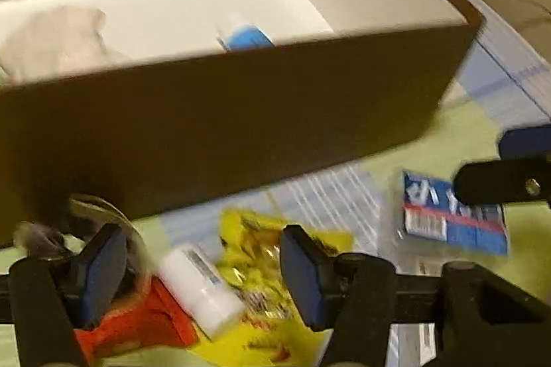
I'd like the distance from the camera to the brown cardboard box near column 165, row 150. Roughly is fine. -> Its depth is about 25 centimeters.
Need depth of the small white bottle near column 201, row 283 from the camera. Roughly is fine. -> Its depth is about 24 centimeters.
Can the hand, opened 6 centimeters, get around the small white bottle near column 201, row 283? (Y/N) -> Y
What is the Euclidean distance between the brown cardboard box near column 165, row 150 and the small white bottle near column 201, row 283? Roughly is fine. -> Around 7 centimeters, point to point.
